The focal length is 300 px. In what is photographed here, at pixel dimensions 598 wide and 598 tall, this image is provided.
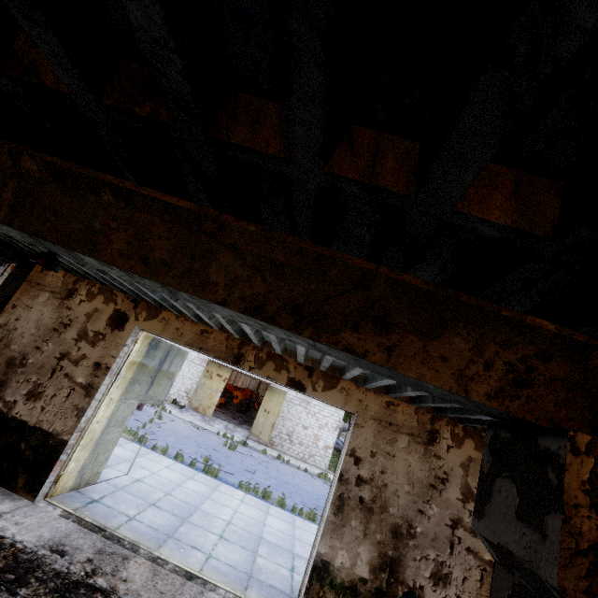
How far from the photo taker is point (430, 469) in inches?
244

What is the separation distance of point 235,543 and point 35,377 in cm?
636

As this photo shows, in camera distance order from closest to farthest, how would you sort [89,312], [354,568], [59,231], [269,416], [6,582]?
[59,231]
[6,582]
[354,568]
[89,312]
[269,416]

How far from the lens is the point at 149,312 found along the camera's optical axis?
7309 millimetres

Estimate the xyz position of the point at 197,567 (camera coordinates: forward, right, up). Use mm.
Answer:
(6211, -2106, -5580)

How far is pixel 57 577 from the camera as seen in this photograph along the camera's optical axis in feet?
14.9

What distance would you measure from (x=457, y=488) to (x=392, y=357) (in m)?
6.50

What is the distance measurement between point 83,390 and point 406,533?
7.43 m

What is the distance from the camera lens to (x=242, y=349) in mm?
7008

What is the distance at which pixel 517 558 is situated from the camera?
4.03 feet

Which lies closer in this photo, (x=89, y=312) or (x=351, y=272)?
(x=351, y=272)

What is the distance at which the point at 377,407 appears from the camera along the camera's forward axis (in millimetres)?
6586

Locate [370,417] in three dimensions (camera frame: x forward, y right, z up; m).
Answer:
(6.52, 1.56, -2.58)

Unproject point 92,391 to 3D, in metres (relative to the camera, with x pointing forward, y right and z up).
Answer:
(6.70, -4.64, -2.06)

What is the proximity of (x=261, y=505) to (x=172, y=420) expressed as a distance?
10.2m

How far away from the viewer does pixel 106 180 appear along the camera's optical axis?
154 centimetres

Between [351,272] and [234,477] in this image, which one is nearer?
[351,272]

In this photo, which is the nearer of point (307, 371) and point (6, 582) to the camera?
point (6, 582)

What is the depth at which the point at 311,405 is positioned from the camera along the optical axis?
24.3 m

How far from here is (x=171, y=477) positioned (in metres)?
10.1

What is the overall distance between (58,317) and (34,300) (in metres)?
0.84

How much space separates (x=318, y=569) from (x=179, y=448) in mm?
10210

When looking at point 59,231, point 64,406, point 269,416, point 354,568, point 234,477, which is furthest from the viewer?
point 269,416
